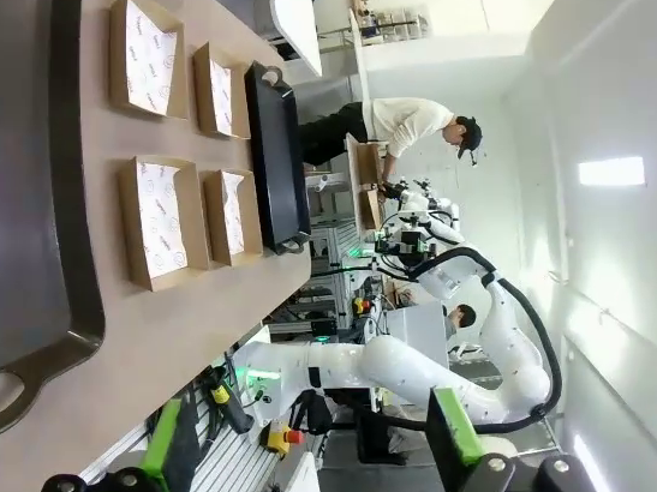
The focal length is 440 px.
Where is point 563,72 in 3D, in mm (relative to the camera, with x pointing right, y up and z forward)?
(2139, 1590, 3355)

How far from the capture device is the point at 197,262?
551 millimetres

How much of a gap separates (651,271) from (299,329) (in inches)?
92.88

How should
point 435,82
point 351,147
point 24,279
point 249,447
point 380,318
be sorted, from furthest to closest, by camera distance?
point 435,82, point 380,318, point 351,147, point 249,447, point 24,279

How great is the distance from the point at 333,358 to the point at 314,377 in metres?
0.066

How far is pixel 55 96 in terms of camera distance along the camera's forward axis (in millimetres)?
322

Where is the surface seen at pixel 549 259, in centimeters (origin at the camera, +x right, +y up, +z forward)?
(225.0, -12.8, 405.3)

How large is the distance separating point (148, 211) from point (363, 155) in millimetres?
2011

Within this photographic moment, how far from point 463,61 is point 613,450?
3.850 m

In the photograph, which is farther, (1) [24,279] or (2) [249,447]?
(2) [249,447]

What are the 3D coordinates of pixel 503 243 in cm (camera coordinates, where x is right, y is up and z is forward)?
(196.0, 4.2, 461.0)

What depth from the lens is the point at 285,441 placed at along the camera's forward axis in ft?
3.526

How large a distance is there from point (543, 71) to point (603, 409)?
3183 millimetres

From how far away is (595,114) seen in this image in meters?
2.950

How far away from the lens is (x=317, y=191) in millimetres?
2547

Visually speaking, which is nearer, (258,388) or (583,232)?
(258,388)

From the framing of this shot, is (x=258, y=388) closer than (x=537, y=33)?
Yes

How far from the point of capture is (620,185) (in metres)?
2.696

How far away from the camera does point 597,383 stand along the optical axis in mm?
3026

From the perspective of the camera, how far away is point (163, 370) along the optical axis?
1.554 feet

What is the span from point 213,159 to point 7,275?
0.435 meters

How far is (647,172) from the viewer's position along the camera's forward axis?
234.1cm

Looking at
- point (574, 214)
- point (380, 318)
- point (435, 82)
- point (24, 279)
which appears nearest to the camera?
point (24, 279)
